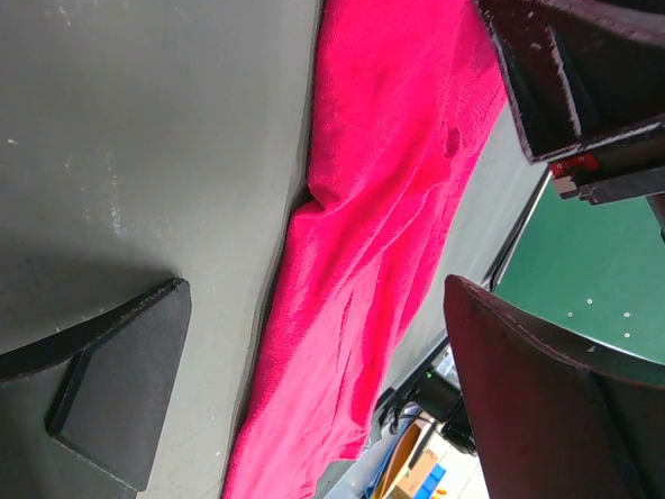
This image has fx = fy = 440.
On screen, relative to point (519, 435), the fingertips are higher.
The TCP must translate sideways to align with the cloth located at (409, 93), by 3.7 cm right.
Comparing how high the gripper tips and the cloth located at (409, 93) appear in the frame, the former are lower.
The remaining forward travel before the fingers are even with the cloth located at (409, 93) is 7.1 cm.
